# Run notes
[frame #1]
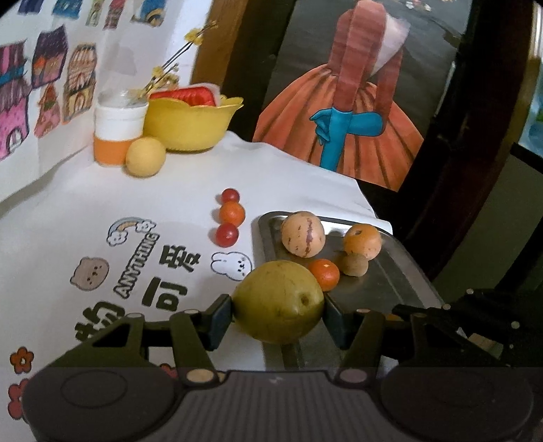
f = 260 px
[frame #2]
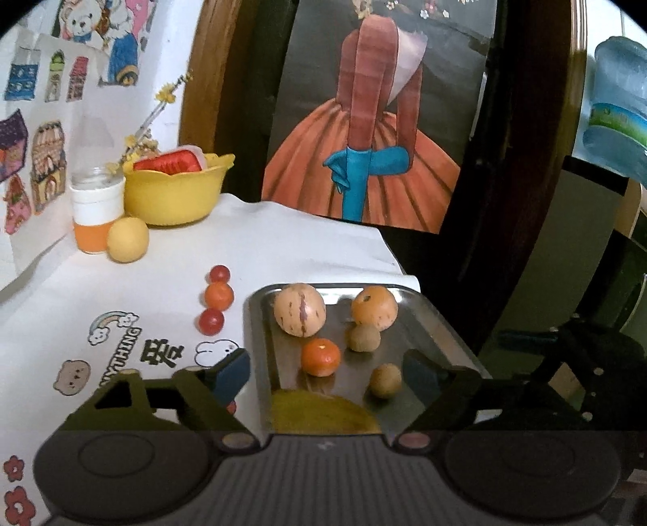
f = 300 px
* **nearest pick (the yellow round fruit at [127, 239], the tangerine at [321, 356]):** the tangerine
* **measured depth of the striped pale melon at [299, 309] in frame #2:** 0.262 m
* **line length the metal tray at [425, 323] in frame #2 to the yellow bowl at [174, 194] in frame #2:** 0.372 m
